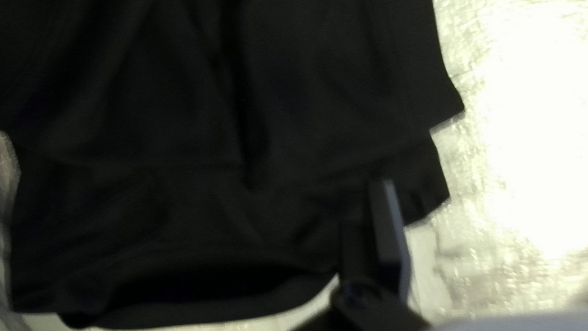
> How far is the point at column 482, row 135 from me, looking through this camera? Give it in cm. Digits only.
33.2
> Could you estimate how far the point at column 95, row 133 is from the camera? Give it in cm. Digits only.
28.7
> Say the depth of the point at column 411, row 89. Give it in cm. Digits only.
29.7
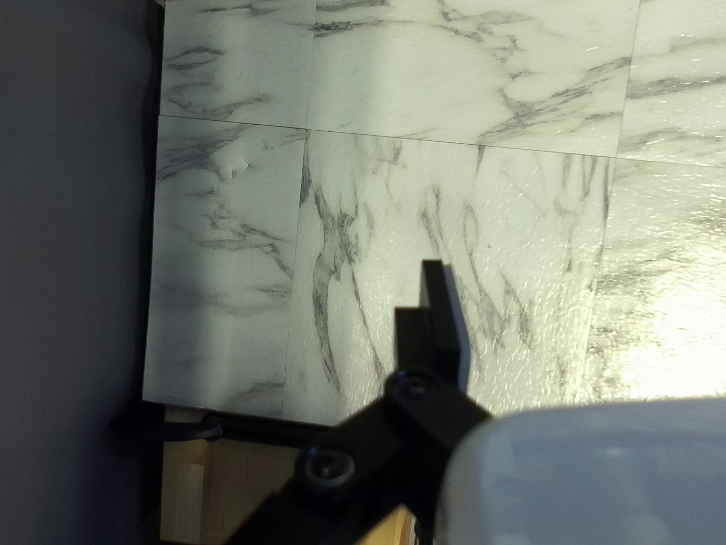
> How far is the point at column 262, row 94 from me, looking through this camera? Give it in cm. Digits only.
56.2
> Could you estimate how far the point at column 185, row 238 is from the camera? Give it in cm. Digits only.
58.6
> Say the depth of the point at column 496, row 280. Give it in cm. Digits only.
55.2
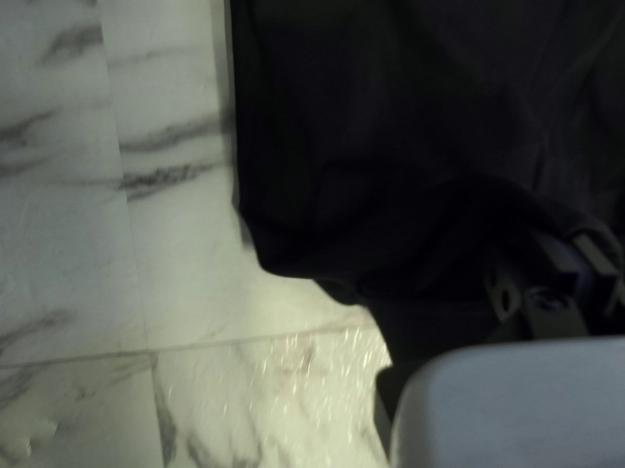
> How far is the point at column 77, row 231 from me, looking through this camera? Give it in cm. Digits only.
26.6
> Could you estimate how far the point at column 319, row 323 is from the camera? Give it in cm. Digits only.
29.2
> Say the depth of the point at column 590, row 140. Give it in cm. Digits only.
26.7
